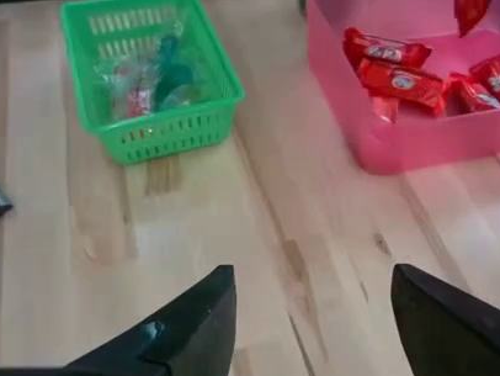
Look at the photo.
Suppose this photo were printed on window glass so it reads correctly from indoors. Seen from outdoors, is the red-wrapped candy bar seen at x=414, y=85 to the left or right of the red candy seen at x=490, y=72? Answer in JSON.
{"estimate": "right"}
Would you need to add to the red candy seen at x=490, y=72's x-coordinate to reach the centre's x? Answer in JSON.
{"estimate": "no"}
